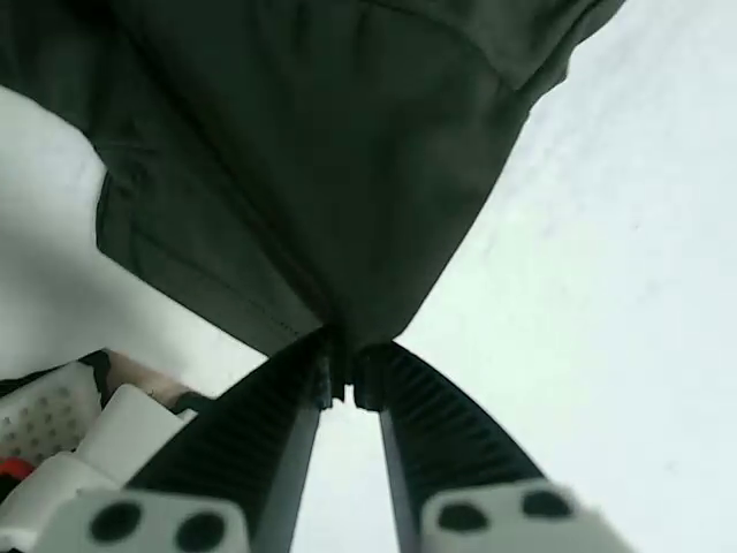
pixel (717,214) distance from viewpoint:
8.9 in.
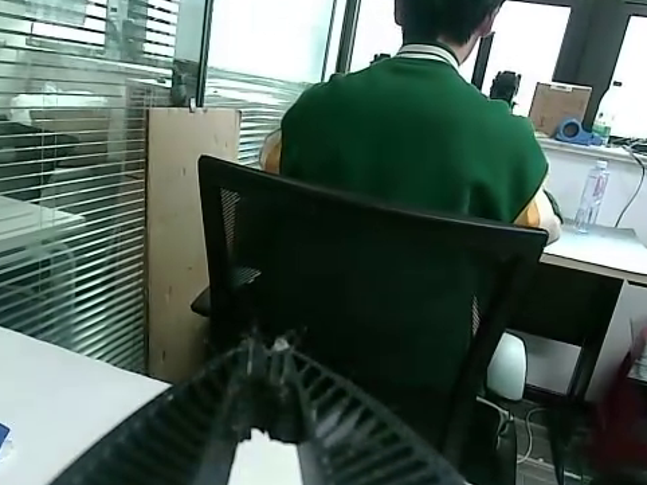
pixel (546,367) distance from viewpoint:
86.8 in.
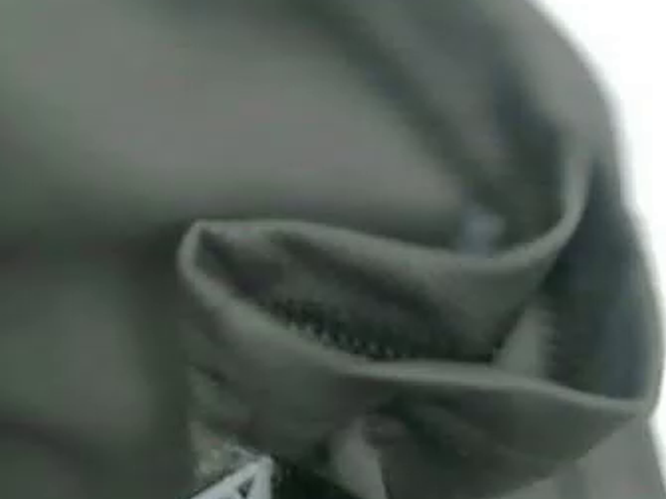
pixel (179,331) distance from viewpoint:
5.4 in.
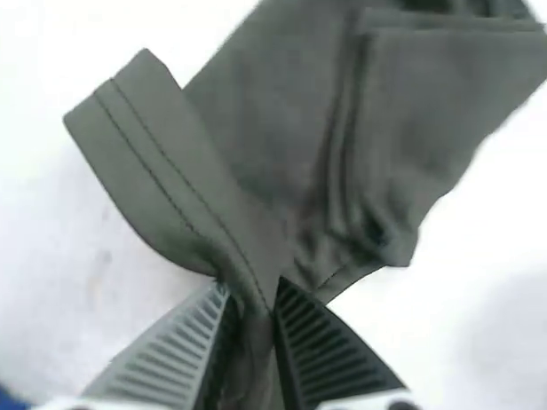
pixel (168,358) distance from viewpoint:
3.5 in.
